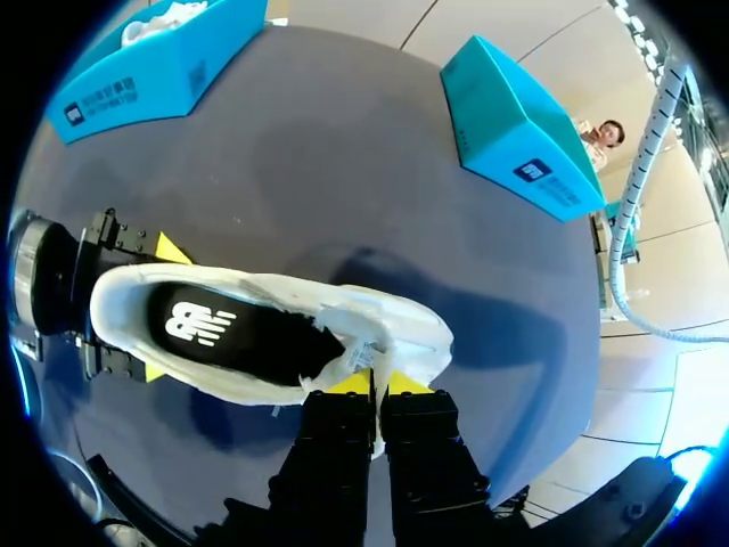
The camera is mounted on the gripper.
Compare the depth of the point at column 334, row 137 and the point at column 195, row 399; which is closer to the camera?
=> The point at column 195, row 399
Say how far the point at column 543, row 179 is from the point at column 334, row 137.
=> Around 34.6 centimetres
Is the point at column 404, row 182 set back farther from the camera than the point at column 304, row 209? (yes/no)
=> Yes
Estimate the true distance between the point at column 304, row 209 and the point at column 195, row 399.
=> Around 22.4 centimetres
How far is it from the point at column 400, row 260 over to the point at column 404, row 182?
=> Around 10.2 centimetres
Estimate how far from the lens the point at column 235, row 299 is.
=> Around 15.9 centimetres
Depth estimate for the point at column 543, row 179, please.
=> Around 31.8 centimetres
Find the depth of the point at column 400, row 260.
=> Around 26.4 centimetres
